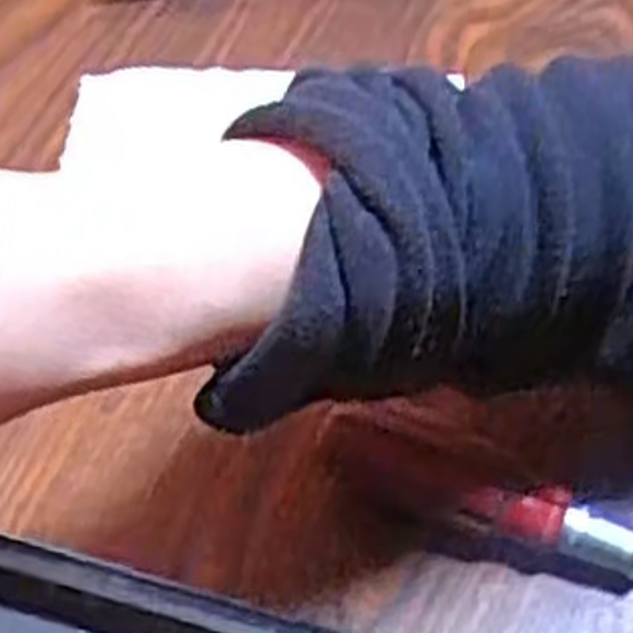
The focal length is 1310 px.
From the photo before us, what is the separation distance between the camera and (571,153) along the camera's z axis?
26.6 cm

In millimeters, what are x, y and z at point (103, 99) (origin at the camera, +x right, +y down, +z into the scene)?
(-75, -76, 463)

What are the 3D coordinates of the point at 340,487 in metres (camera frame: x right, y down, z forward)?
(0.006, 0.043, 0.328)

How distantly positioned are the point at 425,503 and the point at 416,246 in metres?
0.100

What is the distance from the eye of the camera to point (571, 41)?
453mm

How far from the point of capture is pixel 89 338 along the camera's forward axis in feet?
0.758

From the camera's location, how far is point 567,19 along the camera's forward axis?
0.452 meters

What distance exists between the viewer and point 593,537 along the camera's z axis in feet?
1.037

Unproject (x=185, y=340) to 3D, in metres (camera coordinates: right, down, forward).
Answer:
(-0.024, 0.004, 0.239)

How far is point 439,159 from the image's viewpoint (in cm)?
25.3

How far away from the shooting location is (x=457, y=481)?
324 mm

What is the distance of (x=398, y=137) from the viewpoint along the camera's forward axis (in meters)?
0.251

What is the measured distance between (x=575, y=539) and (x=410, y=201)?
0.376 feet

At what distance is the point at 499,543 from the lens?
1.061 feet
